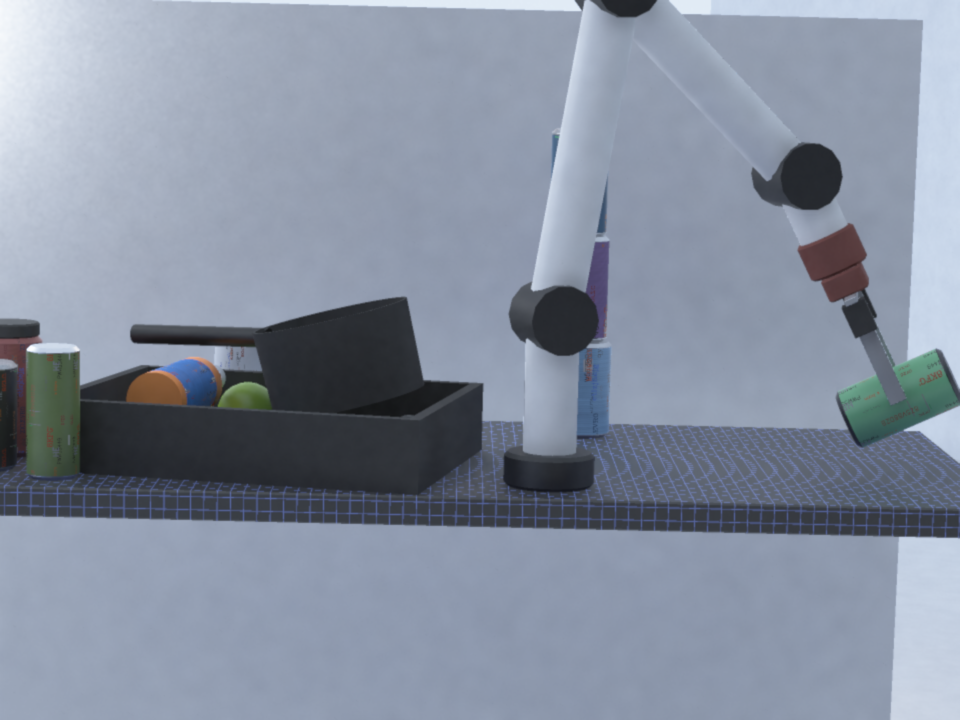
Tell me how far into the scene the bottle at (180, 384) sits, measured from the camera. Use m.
I'd say 2.50 metres.
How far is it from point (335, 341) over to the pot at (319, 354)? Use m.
Estimated: 0.02 metres.
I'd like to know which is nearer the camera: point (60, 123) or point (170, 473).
Point (170, 473) is the nearer one.
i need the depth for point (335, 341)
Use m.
It's 2.52 metres away.
